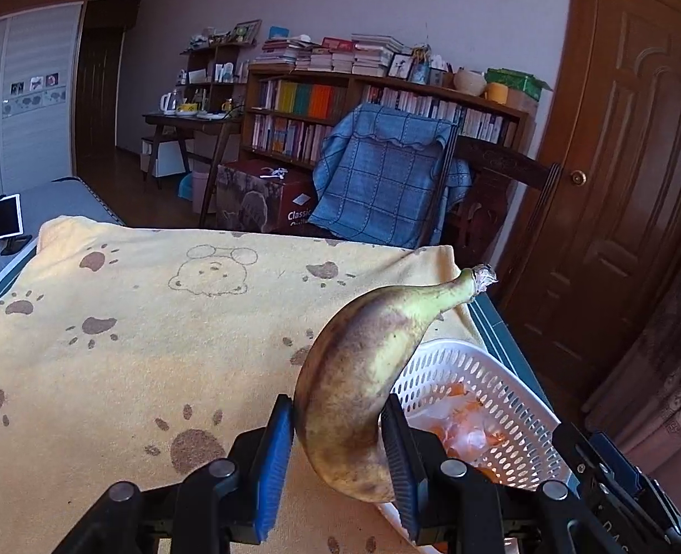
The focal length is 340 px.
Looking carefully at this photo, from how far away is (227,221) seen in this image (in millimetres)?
1786

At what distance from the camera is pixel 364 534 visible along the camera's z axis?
0.189 meters

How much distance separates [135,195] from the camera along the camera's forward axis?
2571 mm

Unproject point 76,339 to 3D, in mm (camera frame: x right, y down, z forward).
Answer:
(-267, 54, 267)

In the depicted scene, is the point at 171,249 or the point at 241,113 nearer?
the point at 171,249

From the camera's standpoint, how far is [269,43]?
1641mm

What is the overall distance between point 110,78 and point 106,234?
546.1 cm

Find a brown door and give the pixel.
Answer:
(641, 171)

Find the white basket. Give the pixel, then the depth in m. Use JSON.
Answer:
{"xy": [501, 394], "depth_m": 0.260}

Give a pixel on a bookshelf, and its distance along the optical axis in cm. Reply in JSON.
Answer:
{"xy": [318, 111], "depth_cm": 169.9}

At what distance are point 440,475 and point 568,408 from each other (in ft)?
5.475

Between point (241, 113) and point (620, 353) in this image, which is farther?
point (241, 113)

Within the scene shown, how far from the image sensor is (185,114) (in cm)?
200.3

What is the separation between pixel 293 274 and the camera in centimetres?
43.9

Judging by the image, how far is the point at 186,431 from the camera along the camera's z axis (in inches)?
9.15

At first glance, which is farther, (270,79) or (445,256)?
(270,79)

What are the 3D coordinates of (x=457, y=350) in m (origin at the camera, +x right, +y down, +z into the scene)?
(0.101, 0.061, 0.277)

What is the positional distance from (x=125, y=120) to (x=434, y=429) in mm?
5318

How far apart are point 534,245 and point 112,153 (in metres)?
5.010

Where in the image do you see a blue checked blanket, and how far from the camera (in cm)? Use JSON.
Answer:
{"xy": [385, 177], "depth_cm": 130.3}

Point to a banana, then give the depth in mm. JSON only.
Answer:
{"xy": [362, 388], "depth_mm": 106}

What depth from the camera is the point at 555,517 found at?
0.050 m

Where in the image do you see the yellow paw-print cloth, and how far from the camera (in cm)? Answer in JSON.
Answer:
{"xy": [129, 338], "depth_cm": 28.6}
